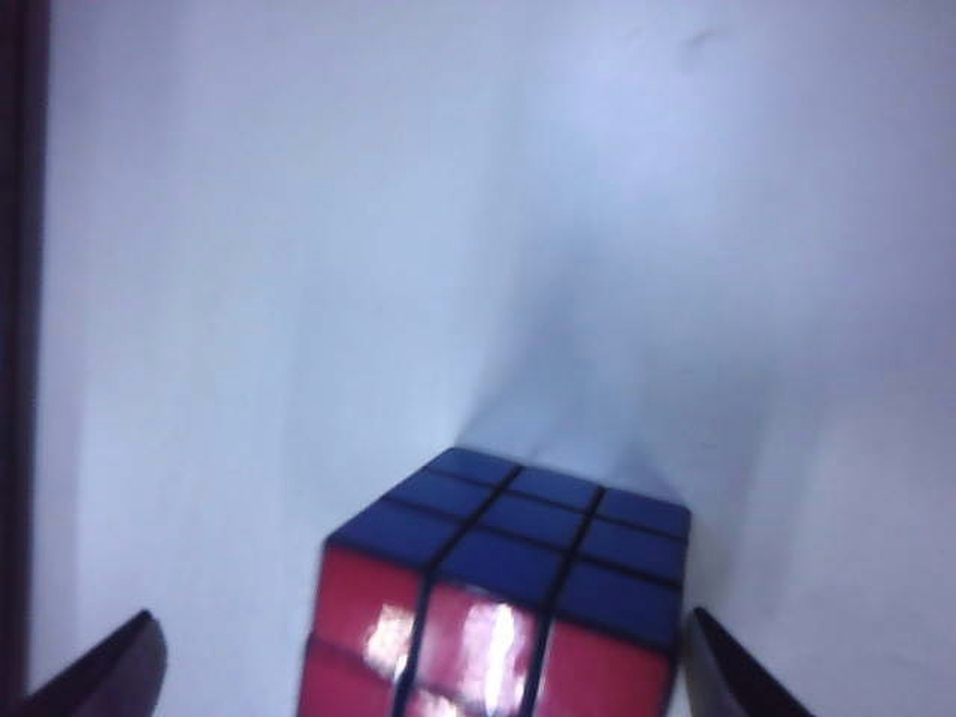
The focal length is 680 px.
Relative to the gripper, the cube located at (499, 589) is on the right.
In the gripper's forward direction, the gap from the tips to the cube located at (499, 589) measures 8 millimeters.
